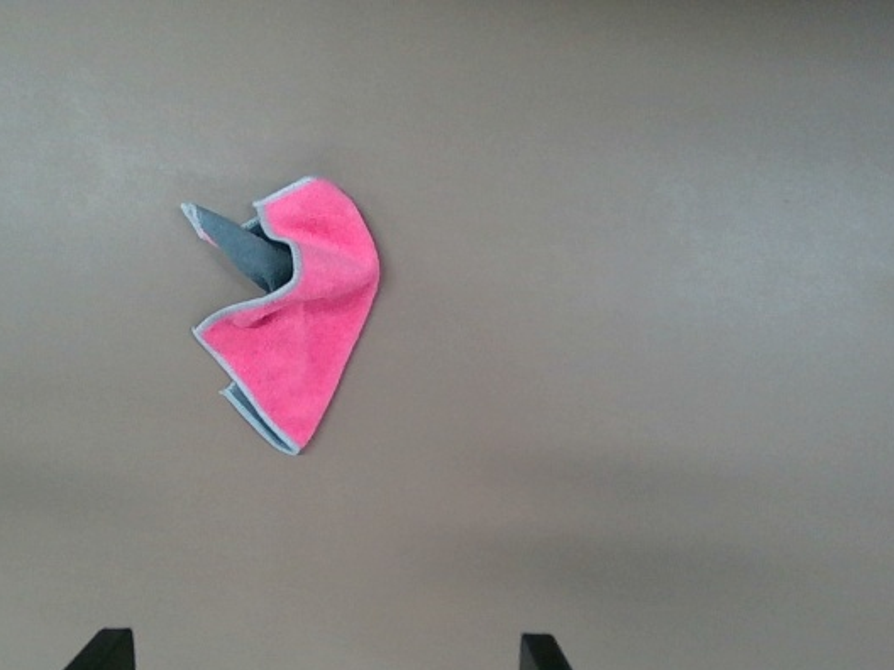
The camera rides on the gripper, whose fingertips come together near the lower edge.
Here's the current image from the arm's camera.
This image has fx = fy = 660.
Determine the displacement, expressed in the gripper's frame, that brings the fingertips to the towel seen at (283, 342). left by 2.5 in, up by 2.8 in, forward by 15.4 in
